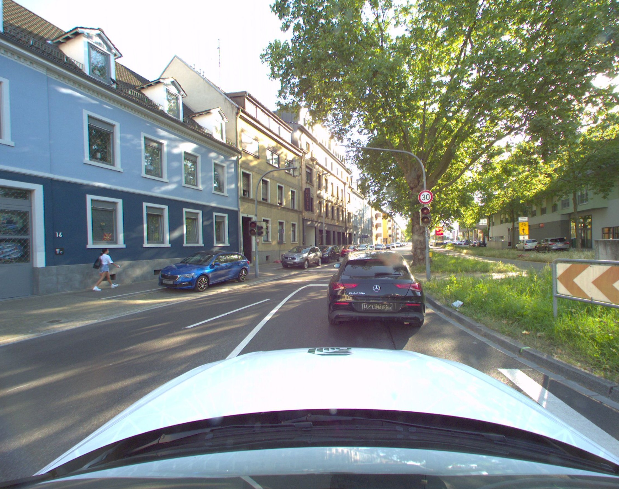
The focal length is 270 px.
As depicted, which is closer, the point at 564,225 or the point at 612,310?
the point at 612,310

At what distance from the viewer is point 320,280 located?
12.3 m

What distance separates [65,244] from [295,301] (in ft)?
30.5

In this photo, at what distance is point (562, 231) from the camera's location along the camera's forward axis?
34.4 metres

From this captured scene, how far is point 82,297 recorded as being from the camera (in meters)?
9.54

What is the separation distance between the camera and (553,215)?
121 feet

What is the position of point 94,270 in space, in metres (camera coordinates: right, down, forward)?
(-8.55, 1.03, 11.27)

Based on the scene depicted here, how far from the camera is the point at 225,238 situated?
18447 millimetres

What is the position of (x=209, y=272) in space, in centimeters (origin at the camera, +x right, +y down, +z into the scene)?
(-400, 111, 1104)

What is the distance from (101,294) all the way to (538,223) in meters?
55.4

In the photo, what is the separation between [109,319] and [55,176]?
6731 mm

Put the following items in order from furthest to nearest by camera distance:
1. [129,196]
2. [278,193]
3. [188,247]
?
[278,193] > [188,247] > [129,196]

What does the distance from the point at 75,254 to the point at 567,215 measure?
163ft

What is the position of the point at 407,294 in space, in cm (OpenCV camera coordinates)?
(159, 80, 422)

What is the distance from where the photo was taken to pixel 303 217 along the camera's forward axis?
29.1 meters

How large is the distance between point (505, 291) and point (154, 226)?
50.3 ft

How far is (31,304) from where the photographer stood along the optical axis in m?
8.58

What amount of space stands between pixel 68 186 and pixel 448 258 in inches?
906

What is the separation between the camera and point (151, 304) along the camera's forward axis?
28.1 feet

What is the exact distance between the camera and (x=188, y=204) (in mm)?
15660

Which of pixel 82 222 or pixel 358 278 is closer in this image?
pixel 358 278

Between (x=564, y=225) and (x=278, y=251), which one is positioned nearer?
(x=278, y=251)

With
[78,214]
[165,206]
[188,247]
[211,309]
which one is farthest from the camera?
[188,247]
